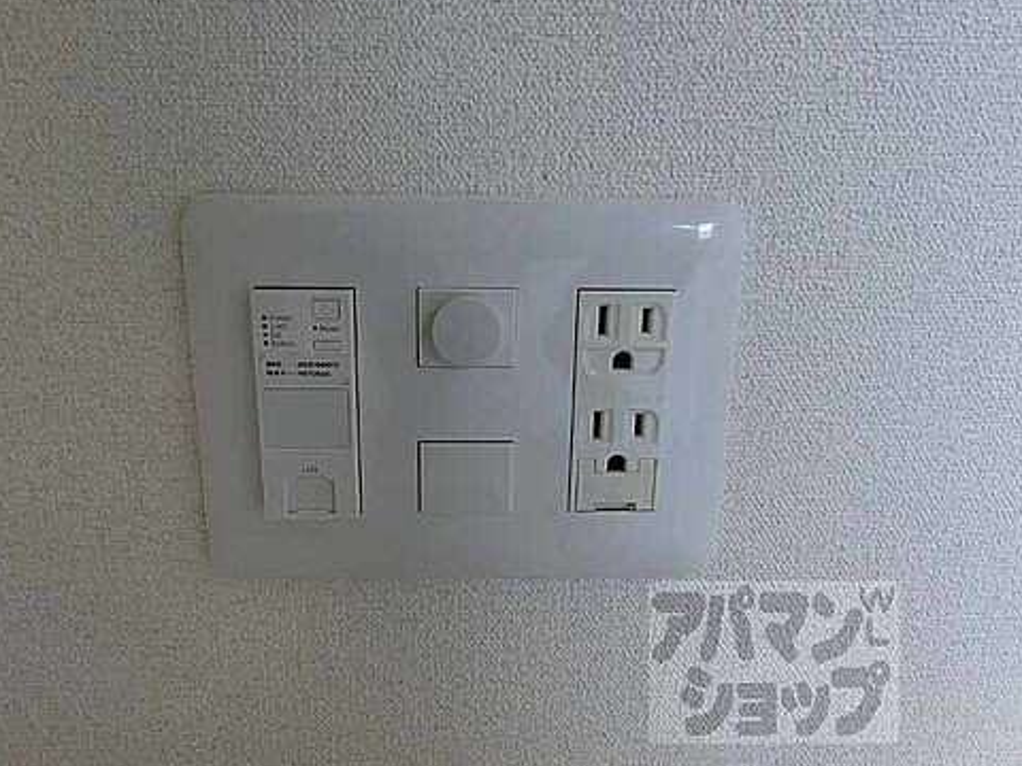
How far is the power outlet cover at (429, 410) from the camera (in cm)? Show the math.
Opposite edges: (191, 386), (728, 386)
Physical size: about 15.9 cm
Apparent size = 728 - 191 = 537 px
Focal length: about 700 px
Depth = focal length * physical size / apparent size = 700 * 15.9 / 537 = 20.7 cm
